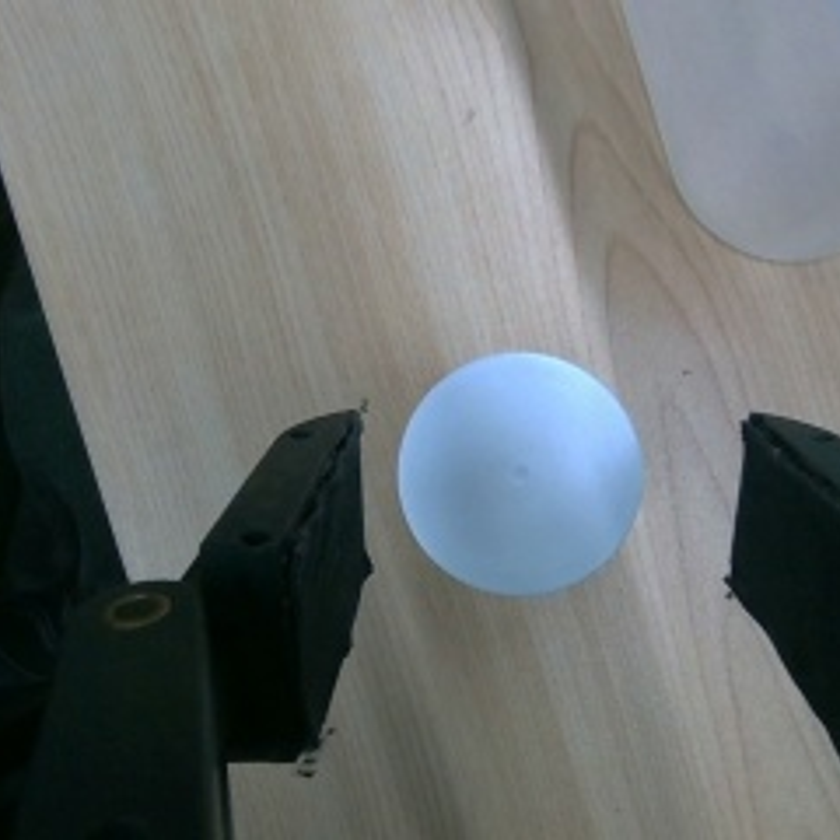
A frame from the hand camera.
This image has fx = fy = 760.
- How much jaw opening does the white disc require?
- The breadth of the white disc is about 3.9 centimeters.
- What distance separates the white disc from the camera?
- Relative to the camera, the white disc sits at a depth of 12.4 centimeters.
